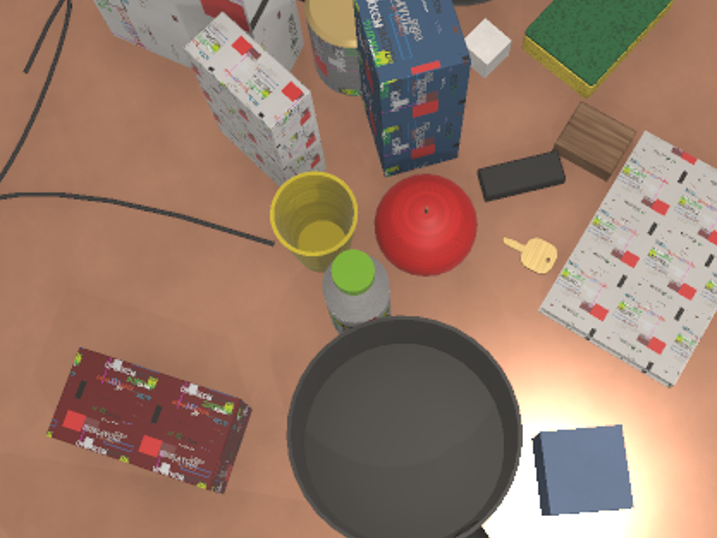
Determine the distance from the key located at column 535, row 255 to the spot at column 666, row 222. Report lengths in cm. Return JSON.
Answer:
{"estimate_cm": 10.8}
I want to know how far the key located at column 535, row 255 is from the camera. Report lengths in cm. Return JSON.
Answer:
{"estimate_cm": 95.2}
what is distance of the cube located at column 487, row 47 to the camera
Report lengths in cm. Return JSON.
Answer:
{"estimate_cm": 96.7}
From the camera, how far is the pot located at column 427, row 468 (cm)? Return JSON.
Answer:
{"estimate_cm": 91.5}
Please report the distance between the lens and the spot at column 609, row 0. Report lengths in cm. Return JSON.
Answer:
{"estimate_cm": 96.7}
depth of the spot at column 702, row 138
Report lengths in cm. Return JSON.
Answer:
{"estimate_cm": 97.3}
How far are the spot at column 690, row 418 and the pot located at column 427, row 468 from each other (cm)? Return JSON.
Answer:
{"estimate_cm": 21.2}
